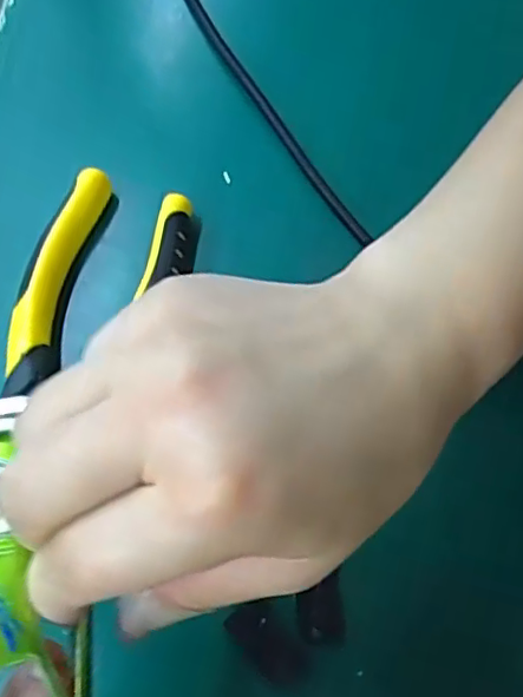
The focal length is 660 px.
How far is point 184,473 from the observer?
5.24 inches

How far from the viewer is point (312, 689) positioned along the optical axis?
0.244 meters

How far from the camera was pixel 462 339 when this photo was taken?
0.563 ft

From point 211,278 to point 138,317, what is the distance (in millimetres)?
23

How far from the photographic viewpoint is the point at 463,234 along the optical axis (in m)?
0.191

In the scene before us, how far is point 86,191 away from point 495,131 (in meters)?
0.170

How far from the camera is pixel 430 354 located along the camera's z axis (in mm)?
166

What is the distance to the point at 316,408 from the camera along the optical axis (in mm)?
145

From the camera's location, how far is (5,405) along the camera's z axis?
7.66 inches

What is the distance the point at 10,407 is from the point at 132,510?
72mm

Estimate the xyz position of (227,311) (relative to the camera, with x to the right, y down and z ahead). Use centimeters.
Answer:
(-0.8, -0.8, 15.9)

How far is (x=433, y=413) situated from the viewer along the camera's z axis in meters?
0.165

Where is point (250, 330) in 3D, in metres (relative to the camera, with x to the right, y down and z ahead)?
(-0.002, -0.004, 0.155)

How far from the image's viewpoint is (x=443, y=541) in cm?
26.3

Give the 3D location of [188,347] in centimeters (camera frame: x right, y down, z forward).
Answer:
(-1.6, 0.0, 14.8)

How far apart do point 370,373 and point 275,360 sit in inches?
0.98
